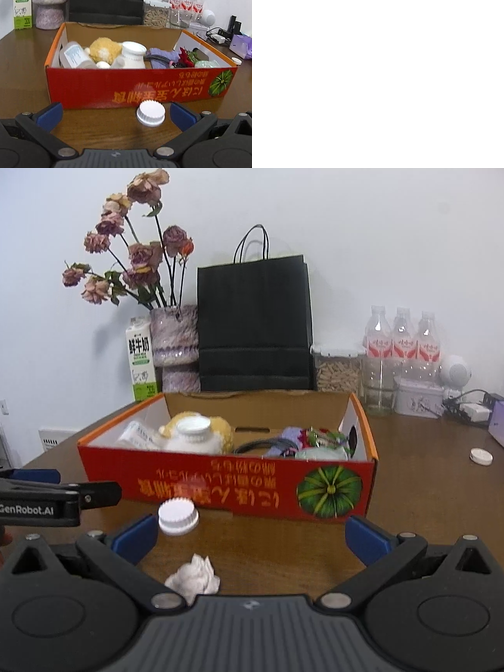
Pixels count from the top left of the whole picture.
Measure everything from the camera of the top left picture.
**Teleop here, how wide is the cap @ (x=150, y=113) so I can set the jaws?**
0.041 m

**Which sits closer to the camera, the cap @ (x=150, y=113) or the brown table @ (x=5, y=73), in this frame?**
The cap

